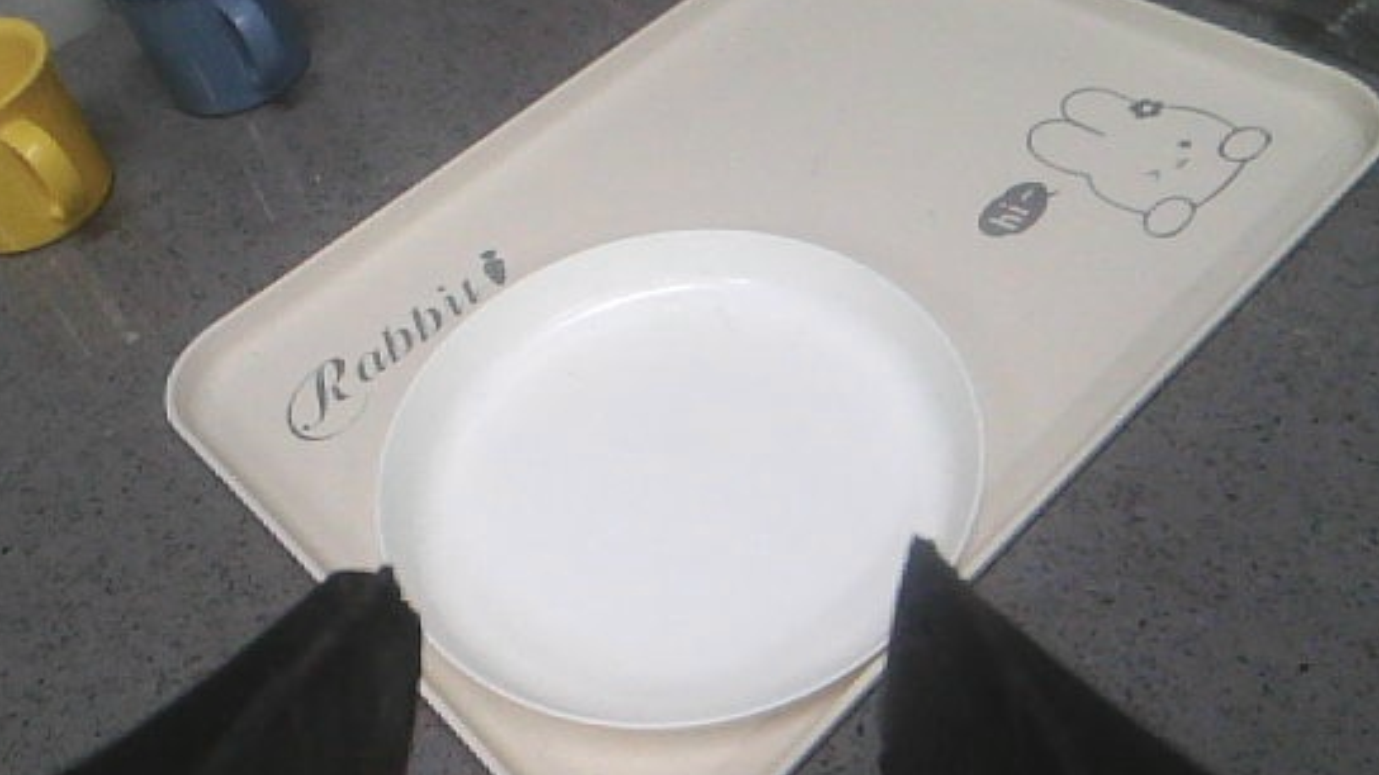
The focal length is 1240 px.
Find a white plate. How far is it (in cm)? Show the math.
Position in the image: (662, 472)
Endpoints: (381, 479), (979, 479)
Apparent size = 979 - 381 = 598 px
Physical size ≈ 18.0 cm
Depth = focal length * physical size / apparent size = 1240 * 18.0 / 598 = 37.3 cm
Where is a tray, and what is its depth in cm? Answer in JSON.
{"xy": [1068, 160], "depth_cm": 45.6}
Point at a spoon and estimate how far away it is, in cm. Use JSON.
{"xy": [1327, 16], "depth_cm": 48.8}
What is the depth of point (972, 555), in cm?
35.1
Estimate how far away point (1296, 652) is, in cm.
32.8
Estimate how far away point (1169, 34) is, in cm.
48.8
